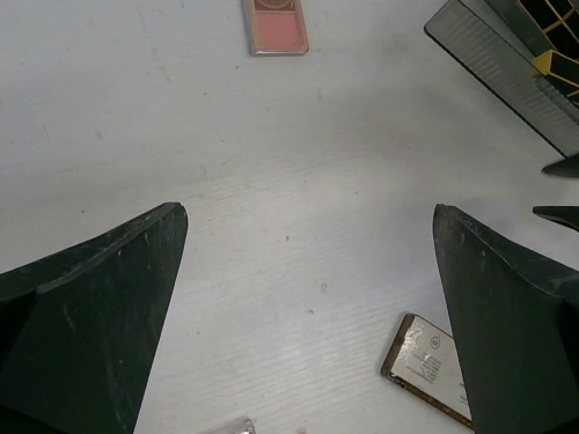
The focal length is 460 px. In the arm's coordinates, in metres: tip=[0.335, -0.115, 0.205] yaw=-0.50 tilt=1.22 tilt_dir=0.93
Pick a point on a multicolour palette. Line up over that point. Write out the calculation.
Multicolour palette: pixel (277, 29)
Where the gripper would land: (221, 264)
Gap right in the picture: about 0.029 m
Gap up in the picture: about 0.188 m
Picture right, in the arm's axes = (cos(yaw), sin(yaw)) = (cos(-0.50), sin(-0.50)) = (0.878, -0.479)
Picture up, in the arm's axes = (-sin(yaw), cos(yaw)) = (0.479, 0.878)
Move = gap right * picture right + gap up * picture up = 0.029 * (0.878, -0.479) + 0.188 * (0.479, 0.878) = (0.116, 0.151) m
Goal = tip + move = (0.335, -0.115) + (0.116, 0.151) = (0.451, 0.036) m
Length of the move = sqrt(0.116^2 + 0.151^2) = 0.190 m
Lined up to begin with (within 0.02 m)? 0.190 >= 0.02, so no
